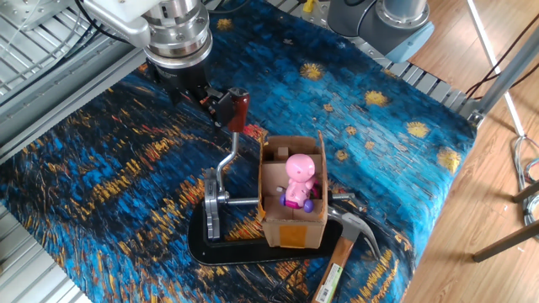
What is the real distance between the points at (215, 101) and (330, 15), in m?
0.571
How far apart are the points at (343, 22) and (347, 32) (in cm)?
3.3
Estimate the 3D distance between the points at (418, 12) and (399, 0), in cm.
5.1
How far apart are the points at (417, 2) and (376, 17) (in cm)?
10.7
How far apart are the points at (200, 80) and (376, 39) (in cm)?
52.5
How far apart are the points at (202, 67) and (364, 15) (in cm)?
52.9
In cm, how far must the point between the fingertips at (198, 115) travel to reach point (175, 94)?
5.0
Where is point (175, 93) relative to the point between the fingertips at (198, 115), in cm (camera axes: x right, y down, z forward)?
-3.6, -3.5, -0.9
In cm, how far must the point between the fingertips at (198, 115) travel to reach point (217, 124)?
6.1
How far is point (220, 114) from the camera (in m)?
0.559
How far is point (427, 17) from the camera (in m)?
0.833
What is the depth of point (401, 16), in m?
0.812
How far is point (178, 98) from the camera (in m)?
0.654
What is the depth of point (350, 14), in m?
0.924
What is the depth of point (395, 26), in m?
0.832
